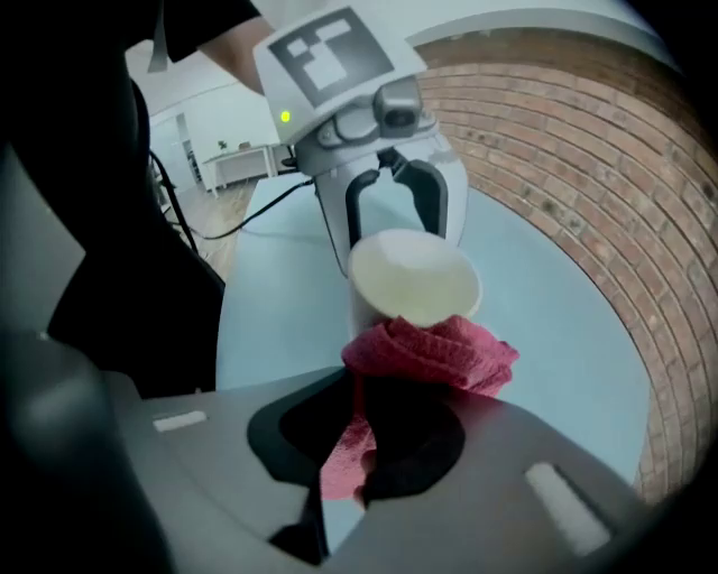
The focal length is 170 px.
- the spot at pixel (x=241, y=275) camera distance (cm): 22.2
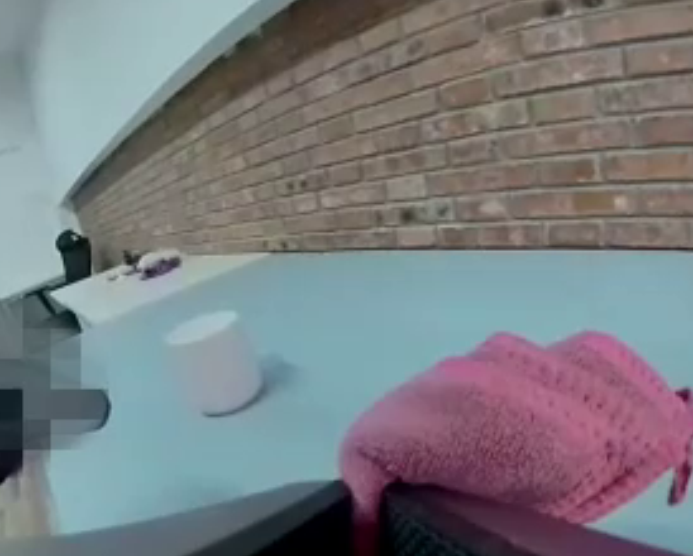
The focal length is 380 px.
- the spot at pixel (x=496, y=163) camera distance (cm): 68.7
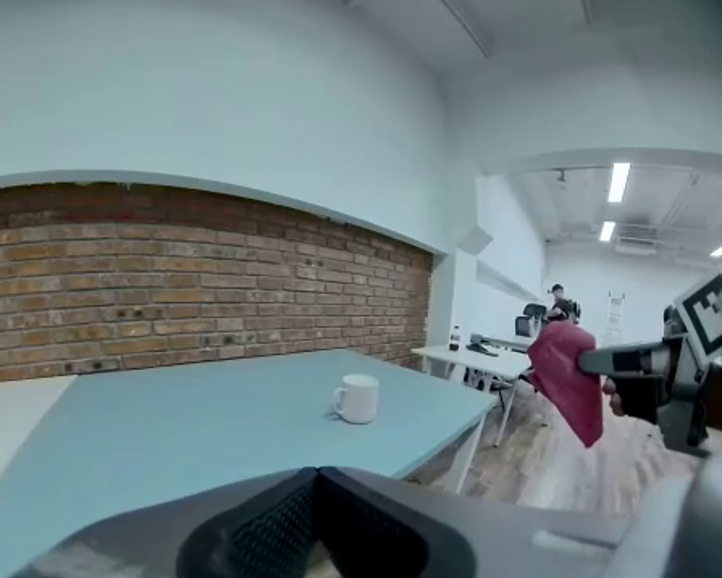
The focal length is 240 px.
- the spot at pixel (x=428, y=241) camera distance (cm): 162.9
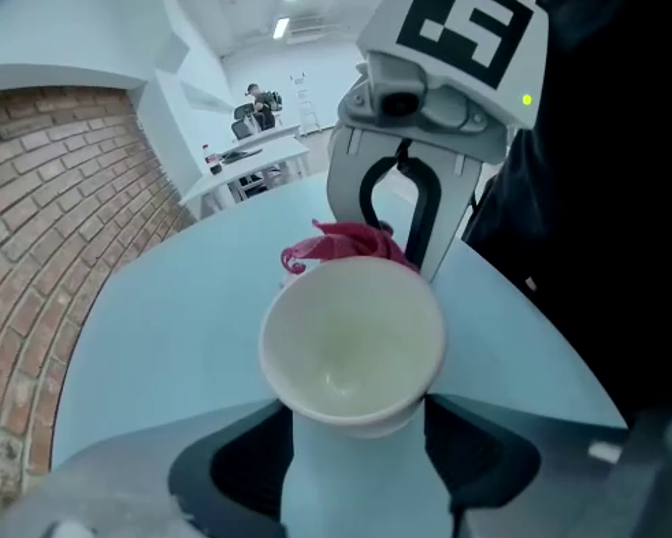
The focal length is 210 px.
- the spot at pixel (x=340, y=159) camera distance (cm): 10.8
